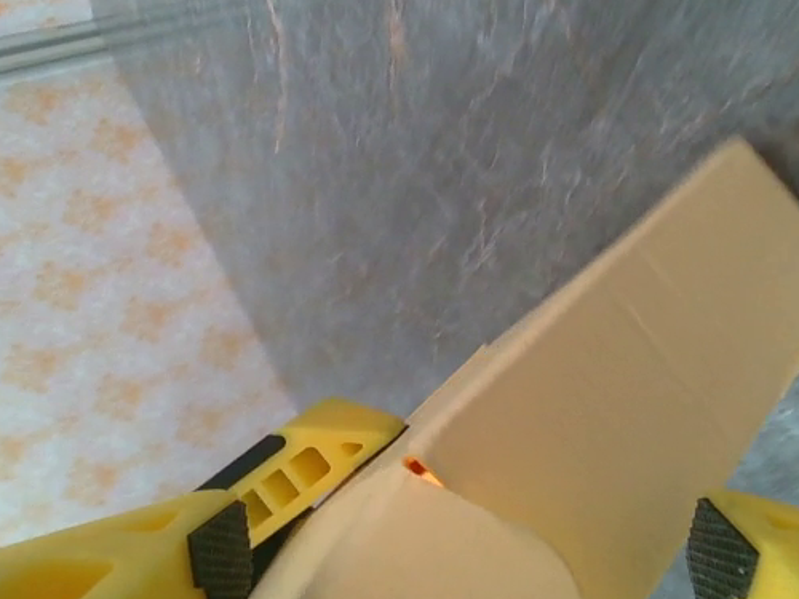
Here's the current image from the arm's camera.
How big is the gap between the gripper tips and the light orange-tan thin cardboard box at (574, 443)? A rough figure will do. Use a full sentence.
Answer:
The Euclidean distance from the gripper fingertips to the light orange-tan thin cardboard box is 0.02 m.
